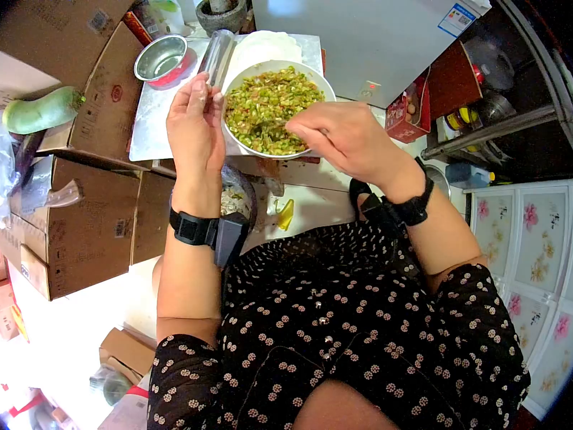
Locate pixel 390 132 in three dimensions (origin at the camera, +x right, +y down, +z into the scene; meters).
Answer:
(0.428, -0.332, 0.784)

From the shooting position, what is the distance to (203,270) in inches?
10.55

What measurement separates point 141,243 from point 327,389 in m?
0.624

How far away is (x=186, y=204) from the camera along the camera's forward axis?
9.56 inches

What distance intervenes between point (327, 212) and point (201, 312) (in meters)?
0.692

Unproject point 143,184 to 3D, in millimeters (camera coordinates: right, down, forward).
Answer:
(-406, -89, 532)

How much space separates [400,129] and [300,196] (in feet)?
1.548

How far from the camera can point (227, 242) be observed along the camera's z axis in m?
0.254

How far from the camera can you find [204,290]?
267mm

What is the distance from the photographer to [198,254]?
26.6 cm

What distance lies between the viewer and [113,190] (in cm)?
42.4

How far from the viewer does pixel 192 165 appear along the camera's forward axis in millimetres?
233

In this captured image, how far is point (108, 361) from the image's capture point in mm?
598

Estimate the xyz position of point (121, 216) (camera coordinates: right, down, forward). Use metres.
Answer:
(-0.427, 0.003, 0.461)

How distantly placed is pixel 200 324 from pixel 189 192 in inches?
6.83

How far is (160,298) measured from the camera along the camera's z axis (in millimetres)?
260

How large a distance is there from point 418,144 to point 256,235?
0.829 meters
